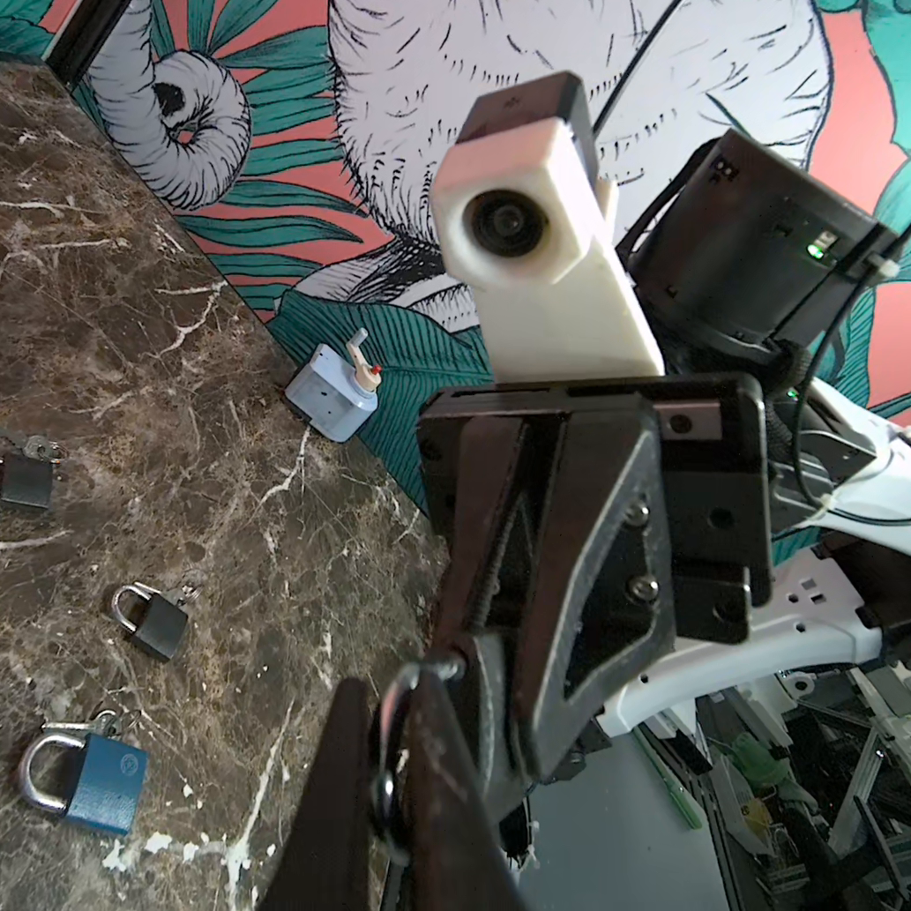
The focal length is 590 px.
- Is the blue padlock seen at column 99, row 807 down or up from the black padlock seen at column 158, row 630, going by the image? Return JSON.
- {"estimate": "down"}
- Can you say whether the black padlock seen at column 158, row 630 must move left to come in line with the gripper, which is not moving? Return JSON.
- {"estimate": false}
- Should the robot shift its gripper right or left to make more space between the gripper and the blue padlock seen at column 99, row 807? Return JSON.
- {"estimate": "right"}
